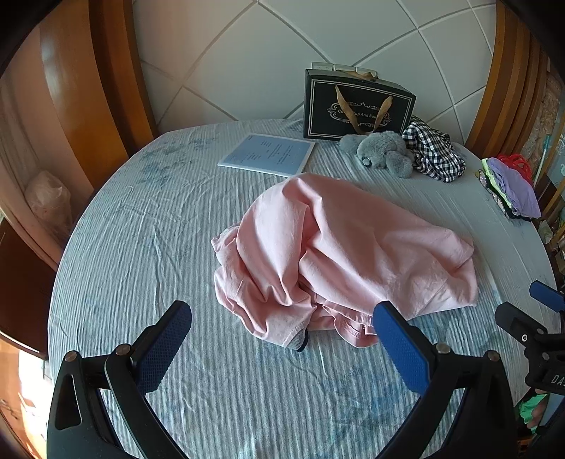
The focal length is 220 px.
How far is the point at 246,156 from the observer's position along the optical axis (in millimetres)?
471

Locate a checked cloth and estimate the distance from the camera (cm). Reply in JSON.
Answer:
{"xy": [434, 152], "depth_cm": 43.0}

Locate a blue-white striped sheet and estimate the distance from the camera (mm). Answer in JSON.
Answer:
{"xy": [141, 247], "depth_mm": 333}

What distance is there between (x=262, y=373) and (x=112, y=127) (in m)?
0.884

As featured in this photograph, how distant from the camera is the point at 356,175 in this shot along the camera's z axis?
44.0cm

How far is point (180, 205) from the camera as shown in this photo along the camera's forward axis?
0.391m

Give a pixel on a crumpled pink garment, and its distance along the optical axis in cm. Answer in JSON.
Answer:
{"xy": [339, 254], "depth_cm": 23.6}

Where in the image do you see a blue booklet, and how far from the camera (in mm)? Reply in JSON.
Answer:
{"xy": [268, 154], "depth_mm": 480}

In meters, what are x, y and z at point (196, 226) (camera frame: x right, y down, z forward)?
(-0.145, -0.023, 0.360)

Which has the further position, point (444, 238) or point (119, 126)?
point (119, 126)

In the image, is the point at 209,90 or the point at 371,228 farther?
the point at 209,90

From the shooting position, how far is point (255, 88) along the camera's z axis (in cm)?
66.2

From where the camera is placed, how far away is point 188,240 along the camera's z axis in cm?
34.2

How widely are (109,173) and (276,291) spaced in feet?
2.999

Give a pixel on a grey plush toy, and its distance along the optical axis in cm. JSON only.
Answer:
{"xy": [385, 154], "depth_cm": 41.7}

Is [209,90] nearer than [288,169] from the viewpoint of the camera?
No

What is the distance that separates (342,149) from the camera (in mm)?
498

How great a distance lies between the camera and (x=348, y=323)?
242 mm

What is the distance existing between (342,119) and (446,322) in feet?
1.638

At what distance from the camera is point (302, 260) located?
0.253 meters

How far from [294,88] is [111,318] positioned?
0.868 metres

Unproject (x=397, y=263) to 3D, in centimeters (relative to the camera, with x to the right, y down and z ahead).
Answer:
(14.9, 3.0, 24.8)

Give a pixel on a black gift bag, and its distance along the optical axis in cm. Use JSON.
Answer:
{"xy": [357, 106], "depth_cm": 43.6}
